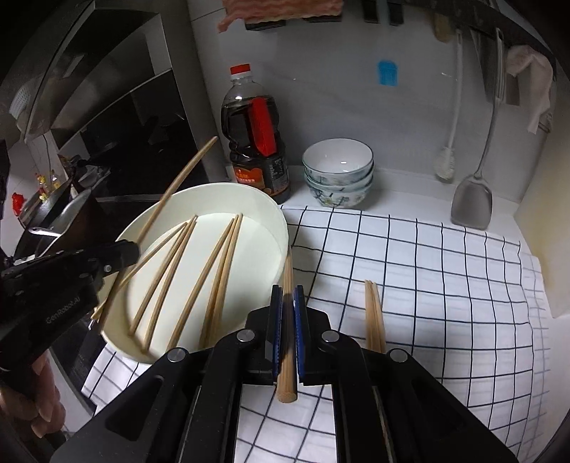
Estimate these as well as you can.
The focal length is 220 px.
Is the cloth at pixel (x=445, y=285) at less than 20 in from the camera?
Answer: yes
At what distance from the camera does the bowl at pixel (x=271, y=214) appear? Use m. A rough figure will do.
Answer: 0.30 m
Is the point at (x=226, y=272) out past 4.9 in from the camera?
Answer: yes
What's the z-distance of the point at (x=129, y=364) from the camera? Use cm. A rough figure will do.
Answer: 21 cm
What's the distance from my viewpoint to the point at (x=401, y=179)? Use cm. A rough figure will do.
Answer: 38 cm
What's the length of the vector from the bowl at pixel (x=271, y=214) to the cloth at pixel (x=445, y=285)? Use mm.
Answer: 271 mm
